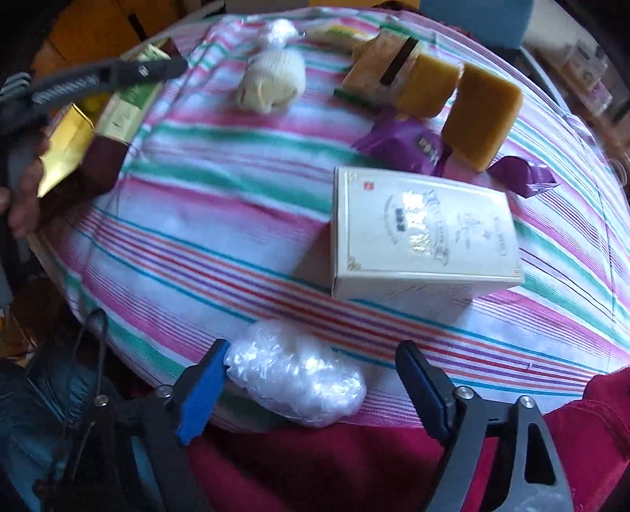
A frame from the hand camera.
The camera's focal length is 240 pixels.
> Looking from the camera, how much further away is the point at column 383, row 347 than the point at column 504, row 269 (millimetres)? Answer in JSON.
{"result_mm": 42}
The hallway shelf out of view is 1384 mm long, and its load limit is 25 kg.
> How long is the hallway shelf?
1384 mm
> What's the z-distance of the striped tablecloth @ column 205, row 236 from the camera (millimetres)? Answer in JSON.
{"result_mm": 151}
> Can you tell how far the rolled cream cloth @ column 272, row 81 is from the camera (millimetres)? Answer in JSON.
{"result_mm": 141}
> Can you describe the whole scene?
A table covered with a colourful striped cloth holds a white box, a bundle of clear plastic, purple wrapped items, yellow-brown blocks and a cream-coloured bundle. Black gripper jaws reach in from the bottom edge, and a hand is partly visible on the left beside another black tool. Someone's dark red clothing shows along the bottom.
> Please tell me the depth of the white box @ column 423, row 232 as seen from the camera. In millimetres, please. Answer in JSON.
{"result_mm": 96}
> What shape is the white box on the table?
It is a rectangular box with flat sides.
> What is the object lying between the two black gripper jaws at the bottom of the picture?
It is a bundle of shiny, clear plastic wrap.
